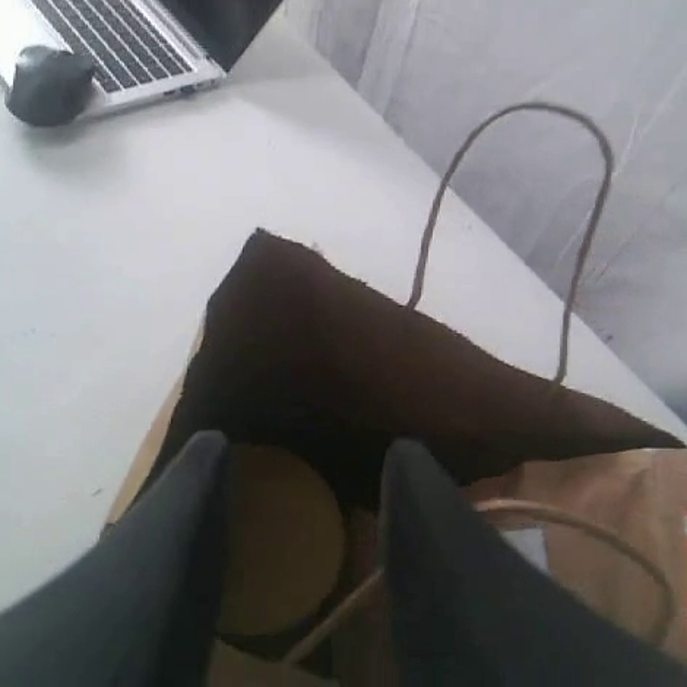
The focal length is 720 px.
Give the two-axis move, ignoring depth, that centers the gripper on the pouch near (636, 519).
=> That's 126 mm to the right and 102 mm down.
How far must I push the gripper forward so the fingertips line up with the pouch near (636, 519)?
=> Approximately 129 mm.
